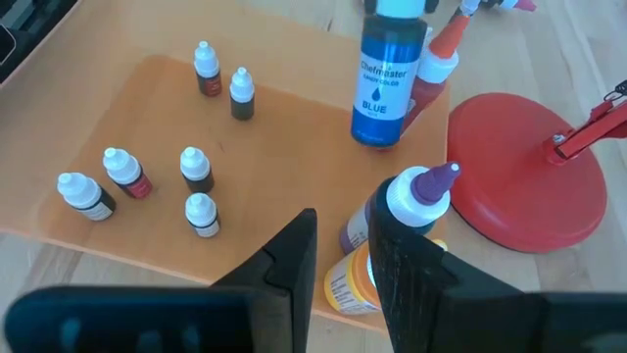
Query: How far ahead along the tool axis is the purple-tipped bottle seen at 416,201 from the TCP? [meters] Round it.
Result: 0.03 meters
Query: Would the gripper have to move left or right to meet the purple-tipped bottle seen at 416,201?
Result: right
